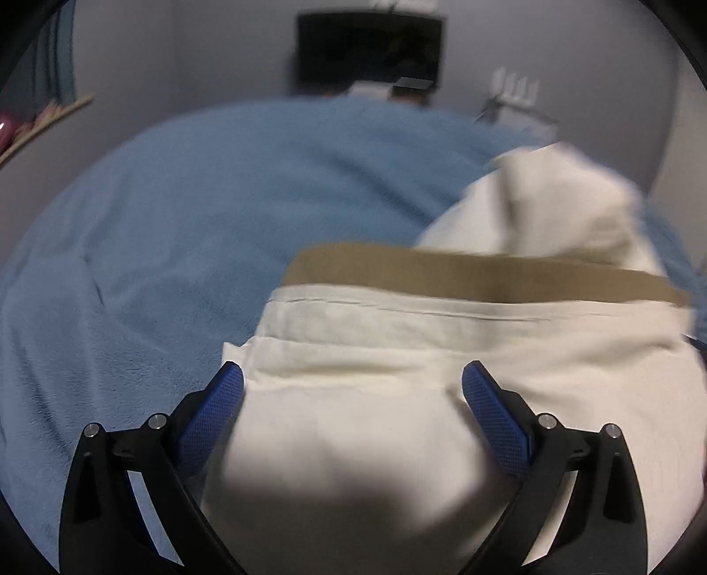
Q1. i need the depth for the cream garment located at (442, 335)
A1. 122 mm

